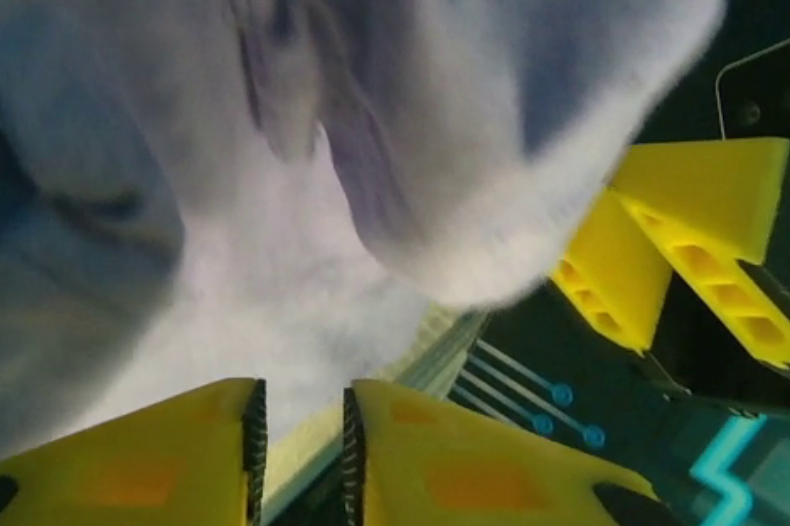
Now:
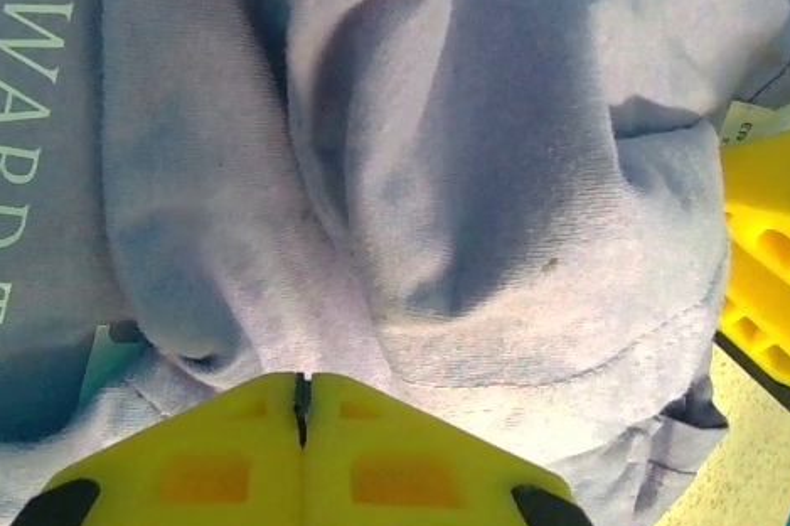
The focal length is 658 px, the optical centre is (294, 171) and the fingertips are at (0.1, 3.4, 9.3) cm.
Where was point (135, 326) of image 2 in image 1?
[13, 162]
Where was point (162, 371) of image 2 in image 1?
[54, 225]
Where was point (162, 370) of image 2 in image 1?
[54, 223]
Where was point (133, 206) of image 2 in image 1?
out of view
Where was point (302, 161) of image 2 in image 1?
out of view
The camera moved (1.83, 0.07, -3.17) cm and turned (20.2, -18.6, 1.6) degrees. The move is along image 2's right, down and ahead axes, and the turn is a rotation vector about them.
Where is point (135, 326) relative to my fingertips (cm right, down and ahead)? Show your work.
In image 1: (13, 162)
Lens distortion: small
Without the rotation = (13, 162) rotated by (-20.2, 18.6, -1.6) degrees = (238, 401)
Shift in x = 238 - 135 = 103 px
Pixels from centre = 238 - 294 = -56 px
Depth = (focal length · move right - pixels from centre · move ahead) / shift = (658 · 1.83 - (-56) · (-3.17)) / 103 = (1204.14 - 177.52) / 103 = 1026.62 / 103 = 10.0 cm
Right of the camera = (x - centre x) · depth / focal length = (135 - 294) · 10.0 / 658 = -2.4 cm
Down from the camera = (y - centre y) · depth / focal length = (326 - 171) · 10.0 / 658 = 2.4 cm
Offset = (right, down, depth) - fingertips = (-2.4, 2.4, 10.0) - (0.1, 3.4, 9.3) = (-2.5, -1.0, 0.7) cm
If I closed now, would that point be between the fingertips? maybe
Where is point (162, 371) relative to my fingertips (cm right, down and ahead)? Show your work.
In image 1: (54, 225)
Lens distortion: small
Without the rotation = (54, 225) rotated by (-20.2, 18.6, -1.6) degrees = (273, 470)
Shift in x = 273 - 162 = 111 px
Pixels from centre = 273 - 294 = -21 px
Depth = (focal length · move right - pixels from centre · move ahead) / shift = (658 · 1.83 - (-21) · (-3.17)) / 111 = (1204.14 - 66.57) / 111 = 1137.57 / 111 = 10.2 cm
Right of the camera = (x - centre x) · depth / focal length = (162 - 294) · 10.2 / 658 = -2.0 cm
Down from the camera = (y - centre y) · depth / focal length = (371 - 171) · 10.2 / 658 = 3.1 cm
Offset = (right, down, depth) - fingertips = (-2.0, 3.1, 10.2) - (0.1, 3.4, 9.3) = (-2.1, -0.3, 0.9) cm
If I closed now, would that point be between the fingertips? maybe
